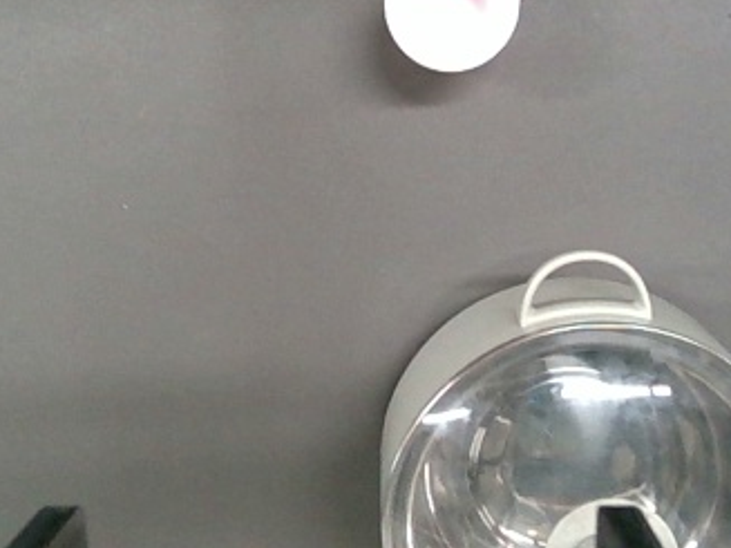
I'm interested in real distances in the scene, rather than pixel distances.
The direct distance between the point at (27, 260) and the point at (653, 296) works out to 428 mm.
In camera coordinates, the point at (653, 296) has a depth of 577 mm.
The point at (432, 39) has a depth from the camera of 536 mm.
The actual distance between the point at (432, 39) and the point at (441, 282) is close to 163 mm.
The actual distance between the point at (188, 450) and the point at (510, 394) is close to 230 mm.
